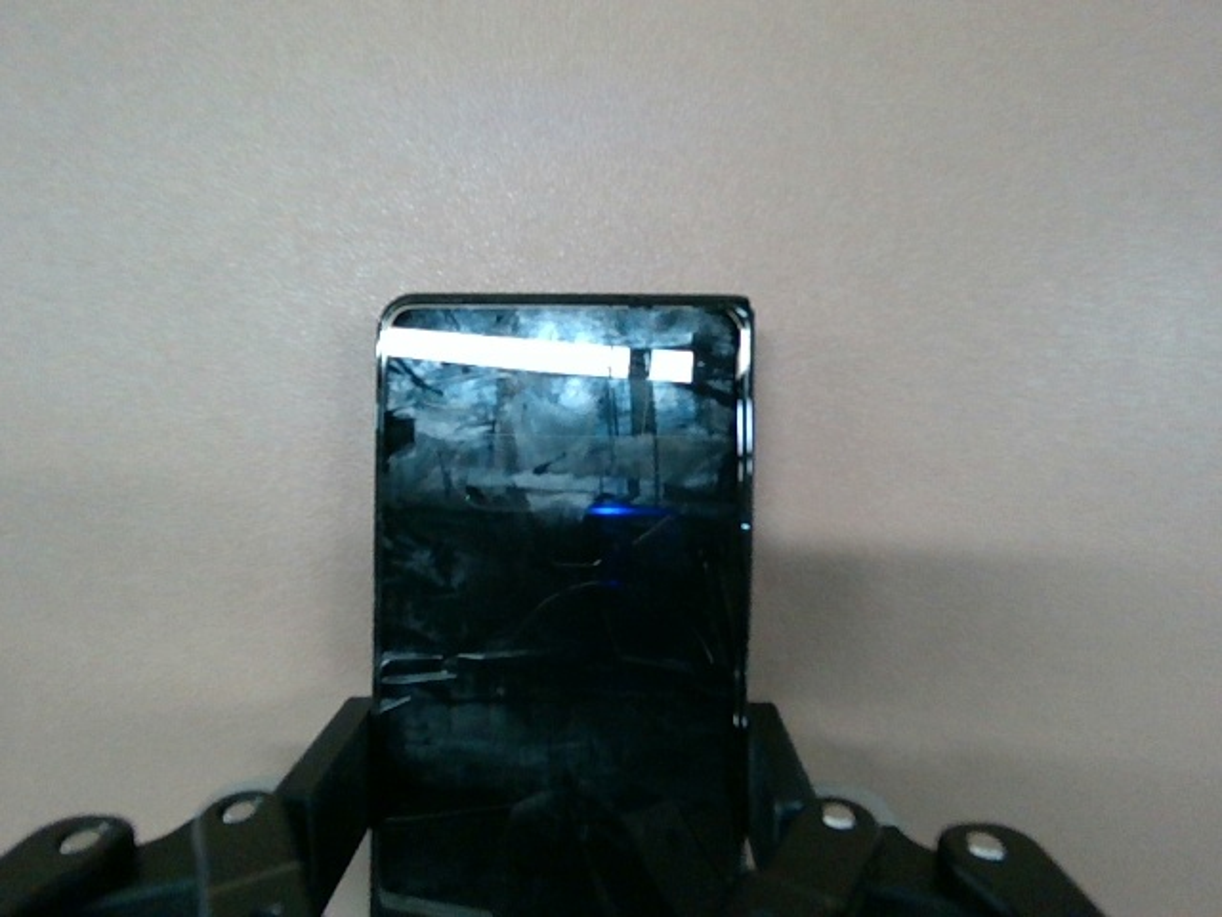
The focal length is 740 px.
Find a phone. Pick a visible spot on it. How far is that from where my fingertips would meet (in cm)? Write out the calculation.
Where the fingertips would meet: at (567, 730), depth ≈ 16.4 cm
Phone: at (562, 554), depth ≈ 14.3 cm
Forward = object depth - fingertip depth = 14.3 - 16.4 = -2.1 cm
Right of the fingertips ≈ 0.0 cm
Down from the fingertips ≈ -4.2 cm
Straight-line distance = sqrt(forward^2 + right^2 + down^2) = sqrt((-2.1)^2 + 0.0^2 + (-4.2)^2) = 4.7 cm
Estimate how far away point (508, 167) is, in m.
0.156
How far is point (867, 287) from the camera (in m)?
0.158
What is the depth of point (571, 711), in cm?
14.2
